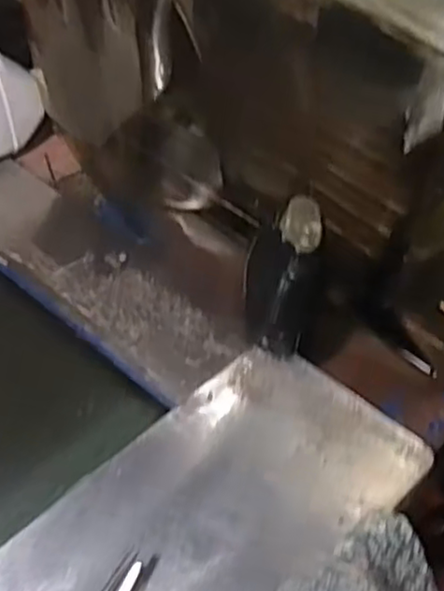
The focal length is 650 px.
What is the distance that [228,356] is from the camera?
0.70m

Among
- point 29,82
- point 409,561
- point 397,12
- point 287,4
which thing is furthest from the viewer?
point 29,82

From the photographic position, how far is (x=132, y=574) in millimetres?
525

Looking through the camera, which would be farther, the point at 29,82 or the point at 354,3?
the point at 29,82

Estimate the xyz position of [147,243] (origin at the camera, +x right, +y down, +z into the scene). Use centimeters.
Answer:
(-9.8, -5.9, 90.9)

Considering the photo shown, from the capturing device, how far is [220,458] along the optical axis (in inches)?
23.77

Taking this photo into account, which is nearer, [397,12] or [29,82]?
[397,12]

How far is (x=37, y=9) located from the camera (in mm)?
903

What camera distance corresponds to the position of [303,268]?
67.2cm

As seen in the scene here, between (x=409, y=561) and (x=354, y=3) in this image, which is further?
(x=354, y=3)

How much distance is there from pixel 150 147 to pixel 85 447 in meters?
0.45

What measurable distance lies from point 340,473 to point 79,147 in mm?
633

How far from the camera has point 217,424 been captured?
2.065 ft

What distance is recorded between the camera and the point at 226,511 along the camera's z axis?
22.34 inches

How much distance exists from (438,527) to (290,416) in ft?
1.12

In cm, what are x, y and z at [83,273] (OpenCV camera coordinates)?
(-16.1, -1.8, 79.5)

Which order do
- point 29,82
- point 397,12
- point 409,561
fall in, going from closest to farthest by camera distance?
point 409,561 < point 397,12 < point 29,82

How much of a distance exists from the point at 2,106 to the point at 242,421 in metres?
0.56

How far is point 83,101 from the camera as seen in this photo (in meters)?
0.96

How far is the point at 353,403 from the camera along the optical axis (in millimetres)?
645

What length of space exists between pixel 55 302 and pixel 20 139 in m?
0.31

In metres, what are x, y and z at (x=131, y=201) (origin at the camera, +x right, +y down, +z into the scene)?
(-0.124, -0.118, 0.961)

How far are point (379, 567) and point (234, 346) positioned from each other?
12.18 inches
